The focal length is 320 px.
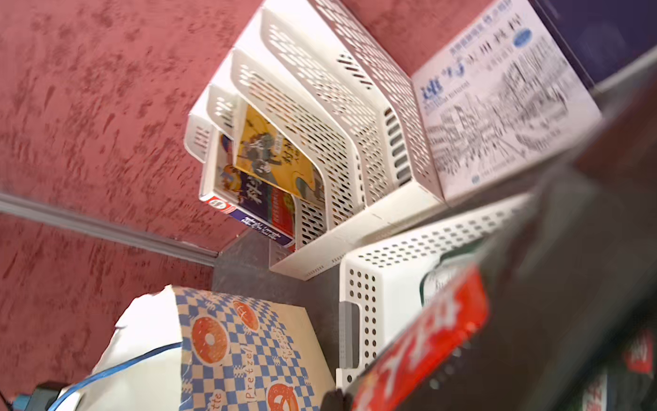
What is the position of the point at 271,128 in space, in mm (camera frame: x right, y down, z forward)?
(-94, -117, 540)

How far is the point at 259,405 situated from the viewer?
32.3 centimetres

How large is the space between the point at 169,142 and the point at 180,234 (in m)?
0.372

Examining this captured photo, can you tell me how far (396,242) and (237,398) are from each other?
245 millimetres

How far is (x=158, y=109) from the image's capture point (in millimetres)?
610

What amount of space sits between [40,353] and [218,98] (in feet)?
2.148

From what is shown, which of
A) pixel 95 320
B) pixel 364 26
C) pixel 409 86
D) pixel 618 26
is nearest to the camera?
pixel 618 26

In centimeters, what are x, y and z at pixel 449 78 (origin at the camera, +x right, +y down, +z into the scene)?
(19.5, -18.7, 51.4)

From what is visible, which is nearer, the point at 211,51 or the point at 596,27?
the point at 596,27

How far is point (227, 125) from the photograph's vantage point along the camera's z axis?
0.546 metres

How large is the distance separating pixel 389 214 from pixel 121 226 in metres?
0.793

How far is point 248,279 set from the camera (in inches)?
32.22

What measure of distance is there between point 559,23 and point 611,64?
3.69 inches

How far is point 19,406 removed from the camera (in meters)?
0.347

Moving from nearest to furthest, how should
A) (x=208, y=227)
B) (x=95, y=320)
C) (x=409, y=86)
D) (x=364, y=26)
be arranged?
1. (x=364, y=26)
2. (x=409, y=86)
3. (x=95, y=320)
4. (x=208, y=227)

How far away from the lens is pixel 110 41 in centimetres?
50.8

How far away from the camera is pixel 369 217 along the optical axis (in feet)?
1.520

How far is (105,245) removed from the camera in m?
0.875

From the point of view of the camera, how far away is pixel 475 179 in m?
0.421

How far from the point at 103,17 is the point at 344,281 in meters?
0.488

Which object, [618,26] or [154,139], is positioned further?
[154,139]

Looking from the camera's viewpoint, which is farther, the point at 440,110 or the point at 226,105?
the point at 226,105

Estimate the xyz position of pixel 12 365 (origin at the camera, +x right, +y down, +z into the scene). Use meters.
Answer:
(-0.649, 0.309, 0.659)
